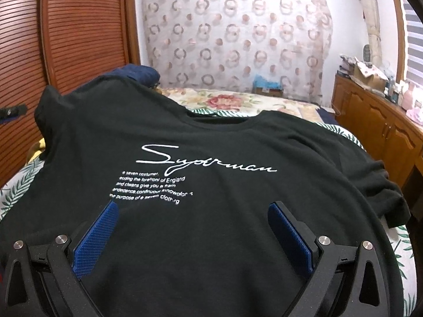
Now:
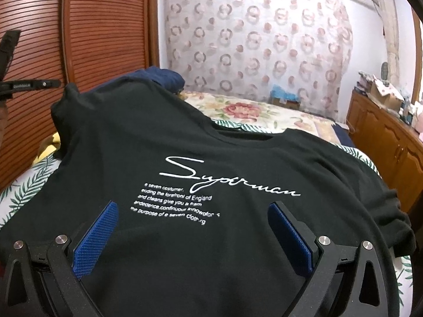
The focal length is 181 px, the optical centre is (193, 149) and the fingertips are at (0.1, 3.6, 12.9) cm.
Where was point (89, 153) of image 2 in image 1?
[70, 149]
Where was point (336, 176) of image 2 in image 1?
[314, 150]
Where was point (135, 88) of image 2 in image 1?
[111, 85]
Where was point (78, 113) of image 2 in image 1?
[58, 114]
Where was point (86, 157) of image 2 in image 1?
[67, 153]
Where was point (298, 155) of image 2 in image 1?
[271, 133]
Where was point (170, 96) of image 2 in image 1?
[145, 89]
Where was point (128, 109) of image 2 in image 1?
[104, 105]
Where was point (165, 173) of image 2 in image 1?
[141, 161]
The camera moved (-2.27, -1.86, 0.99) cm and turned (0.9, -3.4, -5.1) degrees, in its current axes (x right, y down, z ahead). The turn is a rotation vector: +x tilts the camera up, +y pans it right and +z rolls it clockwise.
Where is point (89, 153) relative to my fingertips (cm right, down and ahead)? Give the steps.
Match in image 1: (70, 149)
Lens distortion: too large to triangulate
Estimated depth: about 23.1 cm
Right of the camera: about -15.0 cm
Down from the camera: about 0.6 cm
Offset = (right, down, depth) - fingertips = (-15.0, 0.6, 23.1) - (0.1, 3.6, 12.9) = (-15.1, -3.0, 10.2) cm
Between the fingers? no
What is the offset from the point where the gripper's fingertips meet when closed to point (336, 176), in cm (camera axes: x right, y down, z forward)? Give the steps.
Match in image 1: (314, 150)
Lens distortion: too large to triangulate
Estimated depth: about 21.7 cm
Right of the camera: about 22.8 cm
Down from the camera: about 4.2 cm
Offset = (right, down, depth) - fingertips = (22.8, 4.2, 21.7) - (0.1, 3.6, 12.9) = (22.7, 0.6, 8.8) cm
Between the fingers? no
